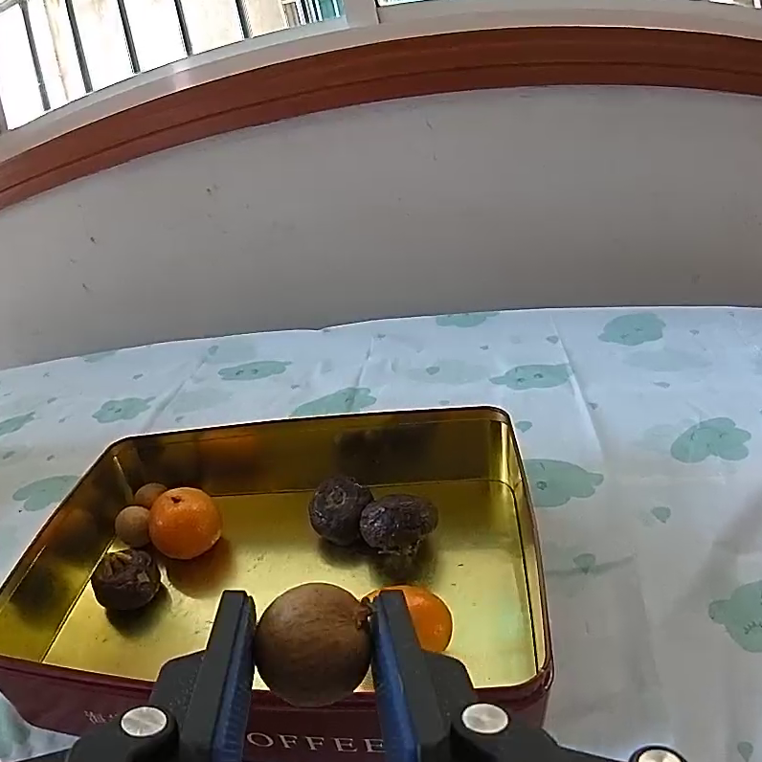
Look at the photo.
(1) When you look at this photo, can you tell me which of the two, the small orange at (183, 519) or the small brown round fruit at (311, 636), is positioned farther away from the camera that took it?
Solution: small orange
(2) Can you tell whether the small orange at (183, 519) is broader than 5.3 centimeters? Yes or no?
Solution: No.
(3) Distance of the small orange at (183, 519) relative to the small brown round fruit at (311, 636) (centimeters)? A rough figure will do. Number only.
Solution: 21
